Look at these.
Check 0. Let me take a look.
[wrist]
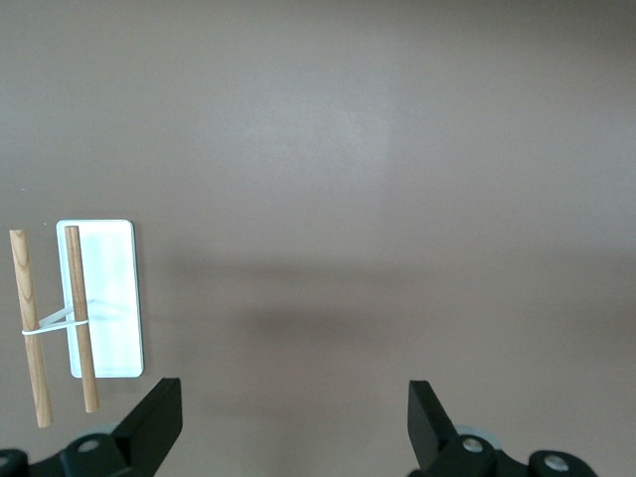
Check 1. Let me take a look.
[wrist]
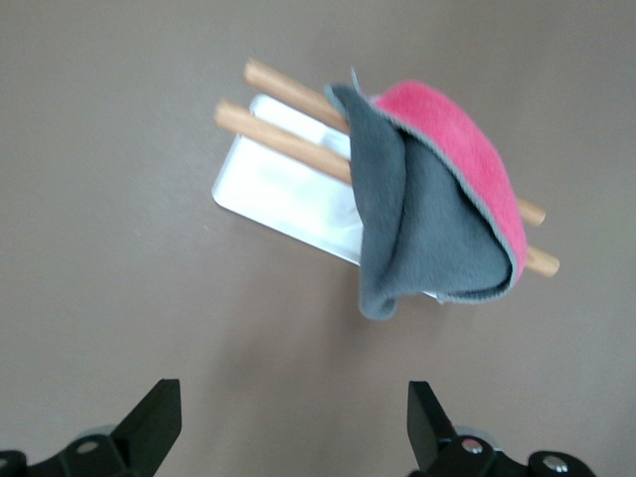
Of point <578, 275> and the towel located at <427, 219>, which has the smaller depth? towel located at <427, 219>
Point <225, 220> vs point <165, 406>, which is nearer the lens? point <165, 406>
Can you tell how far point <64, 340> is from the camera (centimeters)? 30.0
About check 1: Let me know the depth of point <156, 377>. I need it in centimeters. 31.3
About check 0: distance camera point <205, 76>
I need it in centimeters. 52.6
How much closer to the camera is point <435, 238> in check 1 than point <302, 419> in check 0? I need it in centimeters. 40.1
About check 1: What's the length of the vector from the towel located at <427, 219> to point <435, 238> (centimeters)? 1.1
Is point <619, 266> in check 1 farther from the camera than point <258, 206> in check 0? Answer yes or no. no
